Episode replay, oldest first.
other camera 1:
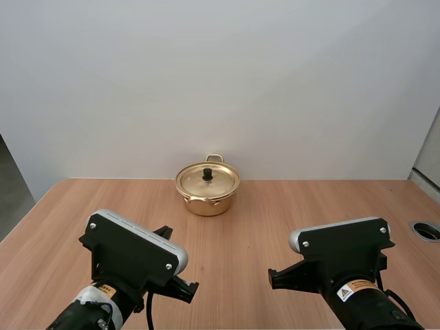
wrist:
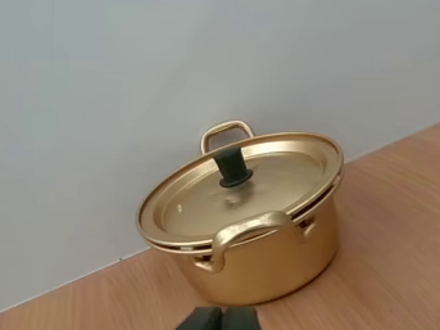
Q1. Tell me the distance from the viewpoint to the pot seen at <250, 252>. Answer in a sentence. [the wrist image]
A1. The pot seen at <250, 252> sits about 13.1 in away.

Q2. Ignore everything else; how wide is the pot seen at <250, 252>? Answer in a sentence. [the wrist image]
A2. I'd put it at 6.4 in.

